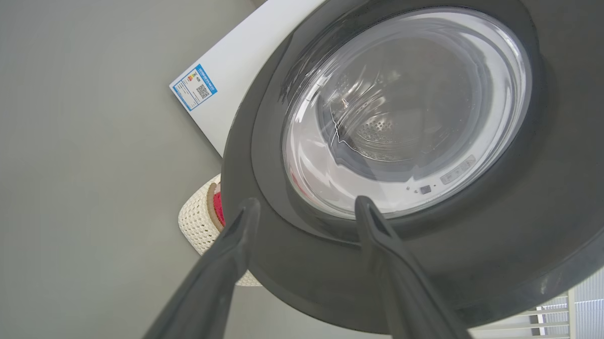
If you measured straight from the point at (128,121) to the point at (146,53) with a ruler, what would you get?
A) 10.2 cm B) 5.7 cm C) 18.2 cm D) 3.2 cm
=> C
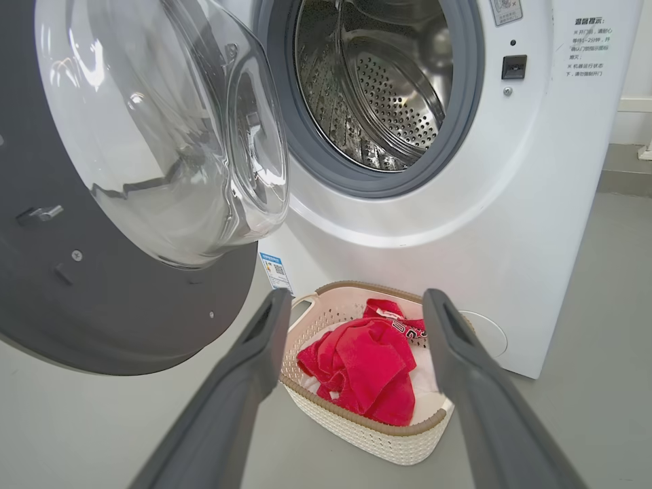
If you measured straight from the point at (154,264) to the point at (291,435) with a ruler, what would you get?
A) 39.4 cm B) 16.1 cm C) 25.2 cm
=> A
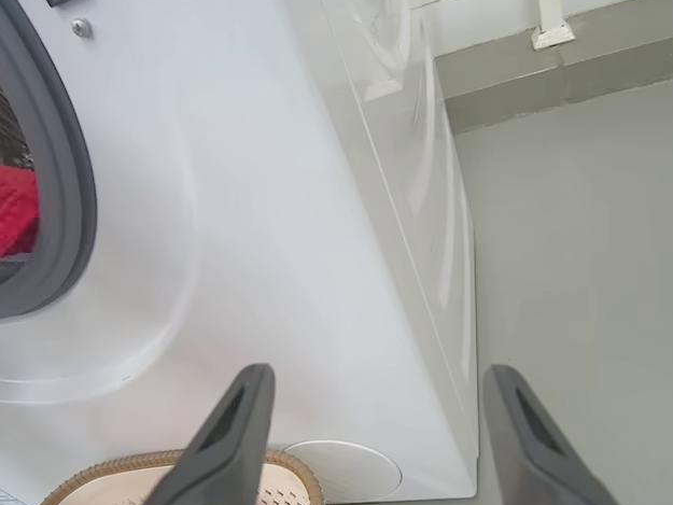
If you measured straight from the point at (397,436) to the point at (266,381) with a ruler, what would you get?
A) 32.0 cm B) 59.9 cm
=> A
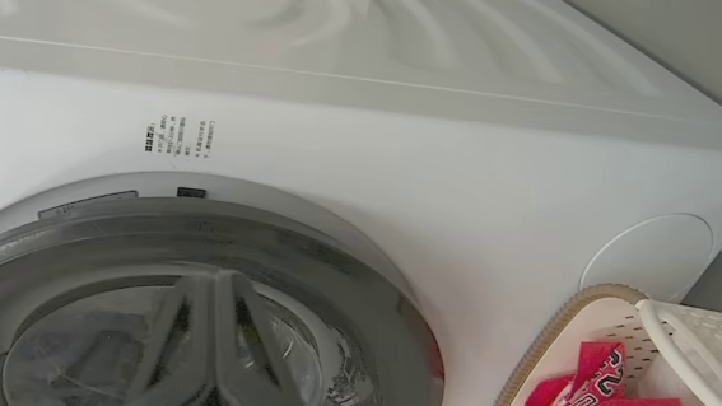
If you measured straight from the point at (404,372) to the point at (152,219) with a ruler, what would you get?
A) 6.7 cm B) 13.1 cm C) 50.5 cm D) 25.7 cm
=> D
